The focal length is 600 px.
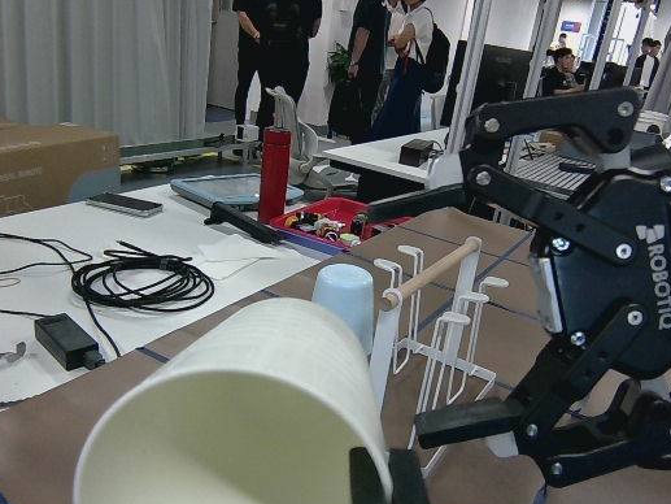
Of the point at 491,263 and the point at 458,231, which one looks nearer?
the point at 491,263

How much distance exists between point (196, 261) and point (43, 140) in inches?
84.86

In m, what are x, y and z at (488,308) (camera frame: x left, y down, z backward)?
(-0.250, 0.092, -0.974)

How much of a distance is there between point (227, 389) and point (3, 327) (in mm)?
803

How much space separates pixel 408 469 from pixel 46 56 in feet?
13.270

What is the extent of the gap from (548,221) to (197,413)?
14.1 centimetres

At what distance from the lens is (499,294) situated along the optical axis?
1031 mm

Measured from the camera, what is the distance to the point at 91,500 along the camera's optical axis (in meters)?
0.147

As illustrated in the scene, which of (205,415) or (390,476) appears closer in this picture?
(390,476)

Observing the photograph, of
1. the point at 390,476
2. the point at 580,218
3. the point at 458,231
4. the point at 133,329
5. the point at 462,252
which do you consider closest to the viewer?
the point at 390,476

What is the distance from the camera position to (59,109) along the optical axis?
3760mm

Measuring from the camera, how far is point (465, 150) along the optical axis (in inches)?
9.07

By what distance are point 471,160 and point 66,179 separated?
122.38 inches

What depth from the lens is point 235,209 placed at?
1405mm

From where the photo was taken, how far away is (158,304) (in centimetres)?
99.4

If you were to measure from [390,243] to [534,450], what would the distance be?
3.199 ft

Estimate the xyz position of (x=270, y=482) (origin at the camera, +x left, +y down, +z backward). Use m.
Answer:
(0.021, 0.075, -0.195)

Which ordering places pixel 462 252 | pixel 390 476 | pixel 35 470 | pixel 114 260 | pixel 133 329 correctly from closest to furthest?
pixel 390 476 < pixel 35 470 < pixel 462 252 < pixel 133 329 < pixel 114 260

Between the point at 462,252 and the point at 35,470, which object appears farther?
the point at 462,252

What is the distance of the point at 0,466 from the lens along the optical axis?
52.3 cm

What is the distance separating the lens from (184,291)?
1038 millimetres

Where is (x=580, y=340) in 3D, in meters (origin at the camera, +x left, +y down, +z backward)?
(-0.094, 0.034, -0.228)

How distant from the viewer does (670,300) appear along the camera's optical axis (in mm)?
223
